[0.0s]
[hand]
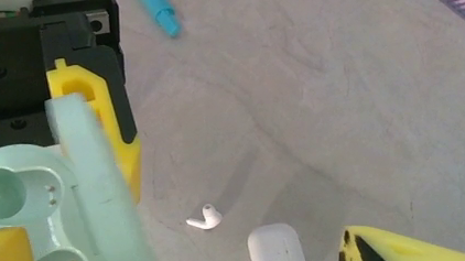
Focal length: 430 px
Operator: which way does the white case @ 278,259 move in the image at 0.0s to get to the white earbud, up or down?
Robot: up
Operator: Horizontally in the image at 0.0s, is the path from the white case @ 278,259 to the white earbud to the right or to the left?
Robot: left
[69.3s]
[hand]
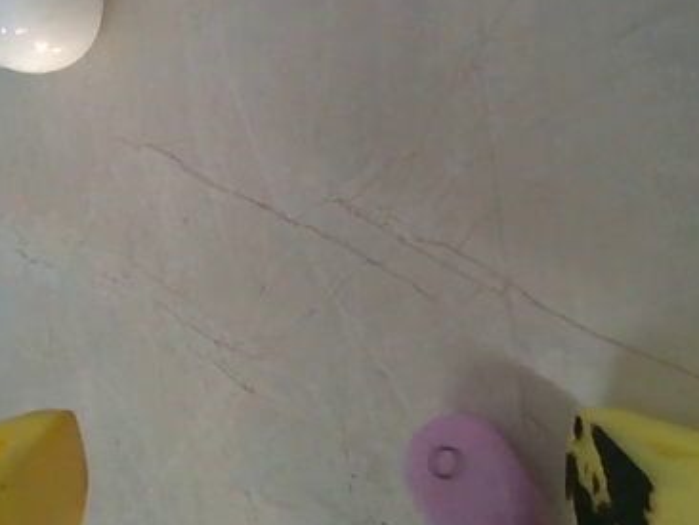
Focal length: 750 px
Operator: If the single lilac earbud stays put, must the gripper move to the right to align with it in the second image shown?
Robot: yes
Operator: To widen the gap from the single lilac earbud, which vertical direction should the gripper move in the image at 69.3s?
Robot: up
